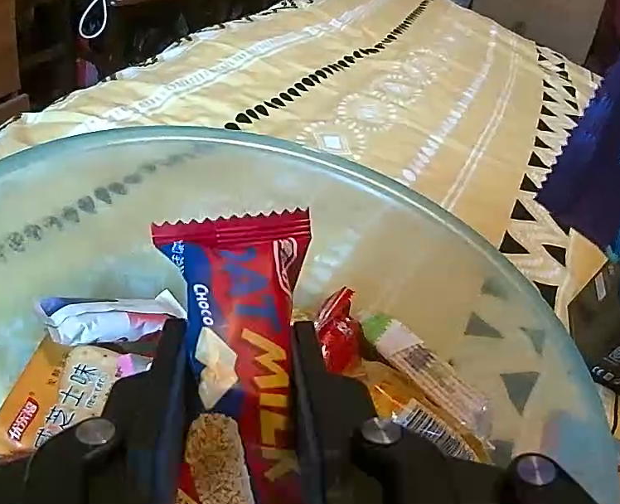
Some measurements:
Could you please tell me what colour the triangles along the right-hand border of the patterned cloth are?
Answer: The triangles are black.
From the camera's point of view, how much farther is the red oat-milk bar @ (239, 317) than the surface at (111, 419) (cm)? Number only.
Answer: 2.4
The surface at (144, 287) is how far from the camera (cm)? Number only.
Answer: 34.6
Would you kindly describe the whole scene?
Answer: A black gripper is holding a wrapped snack bar over a clear, rounded container with several other packaged snacks in it. Behind it, a yellow cloth with black and white patterns is spread over a wide surface. Some darker items can be seen around the edges of the view.
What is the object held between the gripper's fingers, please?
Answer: A wrapped oat milk snack bar.
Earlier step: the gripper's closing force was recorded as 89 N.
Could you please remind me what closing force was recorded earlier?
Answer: 89 N.
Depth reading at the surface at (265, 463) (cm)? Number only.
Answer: 9.2
